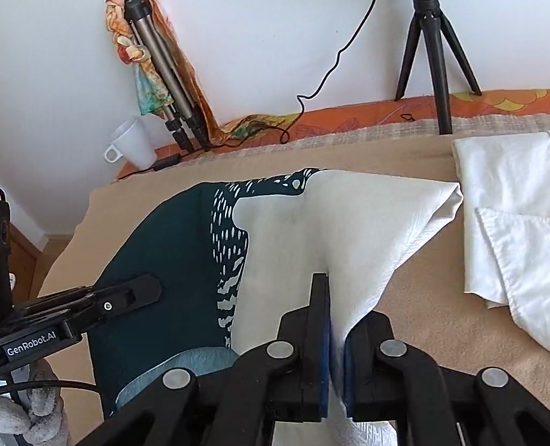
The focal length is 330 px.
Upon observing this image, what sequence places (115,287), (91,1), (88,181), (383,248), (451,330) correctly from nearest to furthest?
(383,248) < (115,287) < (451,330) < (91,1) < (88,181)

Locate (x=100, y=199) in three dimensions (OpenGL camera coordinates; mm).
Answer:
(-392, 44, -664)

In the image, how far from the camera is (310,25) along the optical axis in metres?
0.411

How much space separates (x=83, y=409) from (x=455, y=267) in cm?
45.4

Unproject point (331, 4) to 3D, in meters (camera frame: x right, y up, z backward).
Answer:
(0.067, 0.301, -0.377)

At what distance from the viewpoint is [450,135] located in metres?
0.352

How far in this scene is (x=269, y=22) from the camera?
0.425 metres

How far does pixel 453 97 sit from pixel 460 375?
477 mm

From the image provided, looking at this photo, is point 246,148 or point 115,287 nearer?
point 115,287

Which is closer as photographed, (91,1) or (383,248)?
(383,248)

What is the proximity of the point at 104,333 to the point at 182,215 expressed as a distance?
96 millimetres

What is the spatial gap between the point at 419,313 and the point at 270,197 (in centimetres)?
16.4

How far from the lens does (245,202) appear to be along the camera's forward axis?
0.187 meters

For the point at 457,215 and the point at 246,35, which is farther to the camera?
the point at 246,35

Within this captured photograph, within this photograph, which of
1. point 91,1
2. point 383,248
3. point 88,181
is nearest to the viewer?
point 383,248

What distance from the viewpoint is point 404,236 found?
0.330ft

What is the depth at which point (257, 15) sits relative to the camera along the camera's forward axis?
42.0cm

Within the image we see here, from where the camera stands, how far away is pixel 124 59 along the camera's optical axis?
446 mm

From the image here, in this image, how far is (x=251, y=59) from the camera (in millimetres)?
483

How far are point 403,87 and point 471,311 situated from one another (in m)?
0.350

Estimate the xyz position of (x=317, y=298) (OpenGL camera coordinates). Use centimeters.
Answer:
(1.3, -2.4, -10.0)

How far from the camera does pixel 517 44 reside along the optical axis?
12.61 inches
